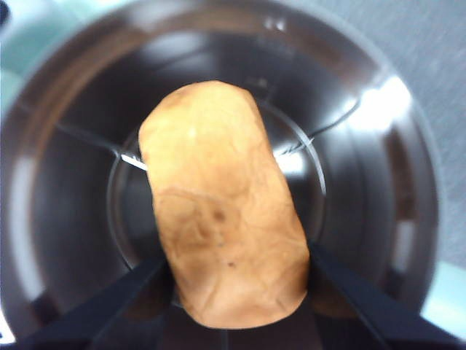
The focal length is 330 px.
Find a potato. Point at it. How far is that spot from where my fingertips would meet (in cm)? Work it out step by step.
Where the fingertips would meet: at (241, 252), depth ~ 12.3 cm
Potato: at (231, 233), depth ~ 10.3 cm
Ahead = object depth - fingertip depth = 10.3 - 12.3 = -2.0 cm
Right of the fingertips ~ -0.3 cm
Down from the fingertips ~ -1.1 cm
Straight-line distance = sqrt(ahead**2 + right**2 + down**2) = sqrt((-2.0)**2 + (-0.3)**2 + (-1.1)**2) = 2.3 cm
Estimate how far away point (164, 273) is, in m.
0.104
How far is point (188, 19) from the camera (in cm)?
12.0
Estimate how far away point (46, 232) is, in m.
0.125
